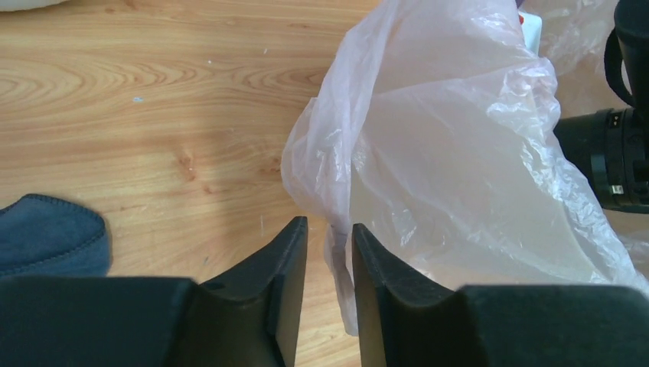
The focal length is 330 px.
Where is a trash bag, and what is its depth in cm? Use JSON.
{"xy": [422, 157], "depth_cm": 16.0}
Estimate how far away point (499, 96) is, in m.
0.141
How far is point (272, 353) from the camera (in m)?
0.070
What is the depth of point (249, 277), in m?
0.082
